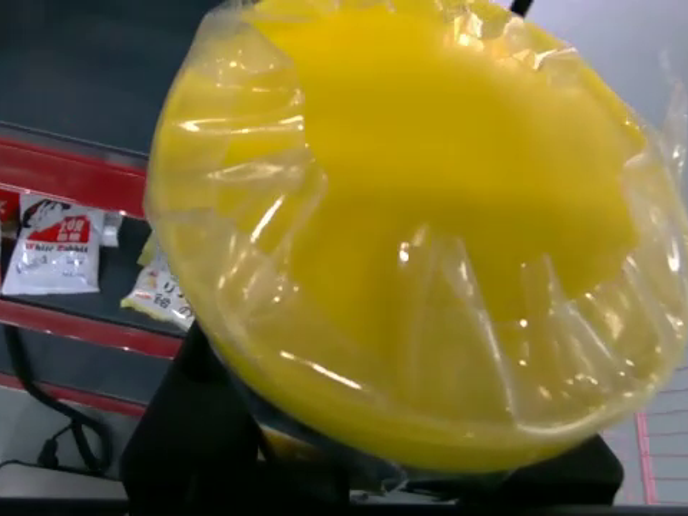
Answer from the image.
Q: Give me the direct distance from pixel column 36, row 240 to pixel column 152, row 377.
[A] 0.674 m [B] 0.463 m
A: [B] 0.463 m
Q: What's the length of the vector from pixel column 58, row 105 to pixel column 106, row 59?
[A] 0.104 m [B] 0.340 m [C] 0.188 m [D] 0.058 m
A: [D] 0.058 m
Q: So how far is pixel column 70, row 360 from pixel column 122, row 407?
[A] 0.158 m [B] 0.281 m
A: [A] 0.158 m
